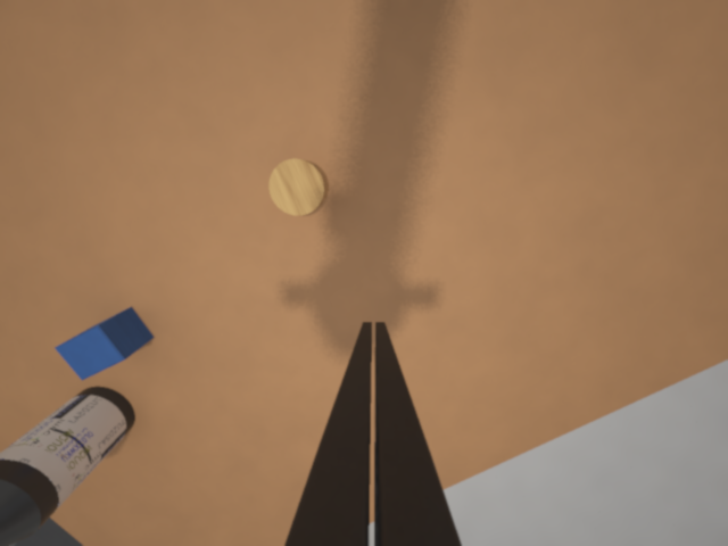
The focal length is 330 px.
Compute the depth of the block at pixel (105,344) in camera coordinates. (in cm) Answer in a sentence.
Measured from the camera, the block at pixel (105,344) is 30.4 centimetres away.
Say the depth of the bottle at pixel (58,458). (in cm) Answer in a sentence.
The depth of the bottle at pixel (58,458) is 29.5 centimetres.
The spot at pixel (519,179) is how far from the camera? (in cm) Answer in a sentence.
Looking through the camera, the spot at pixel (519,179) is about 30.2 centimetres away.
